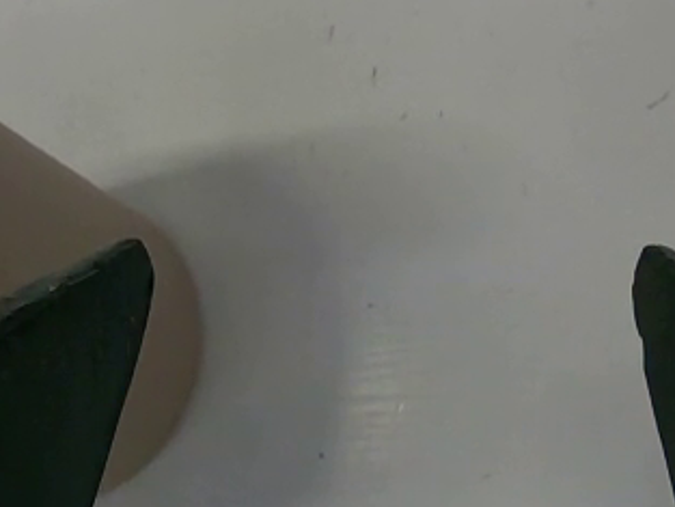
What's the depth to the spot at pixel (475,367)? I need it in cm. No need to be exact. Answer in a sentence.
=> Measured from the camera, the spot at pixel (475,367) is 41 centimeters away.
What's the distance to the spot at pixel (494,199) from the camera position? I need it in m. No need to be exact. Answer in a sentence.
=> Looking through the camera, the spot at pixel (494,199) is about 0.42 meters away.
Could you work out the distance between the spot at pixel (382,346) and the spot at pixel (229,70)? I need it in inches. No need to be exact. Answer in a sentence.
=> The spot at pixel (382,346) and the spot at pixel (229,70) sit about 7 inches from each other.
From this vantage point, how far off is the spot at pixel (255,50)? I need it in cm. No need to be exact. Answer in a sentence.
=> In camera coordinates, the spot at pixel (255,50) has a depth of 47 centimeters.
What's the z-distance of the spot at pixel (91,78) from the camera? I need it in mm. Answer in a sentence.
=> The spot at pixel (91,78) lies at roughly 492 millimeters from the camera.
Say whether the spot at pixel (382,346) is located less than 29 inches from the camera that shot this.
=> Yes.
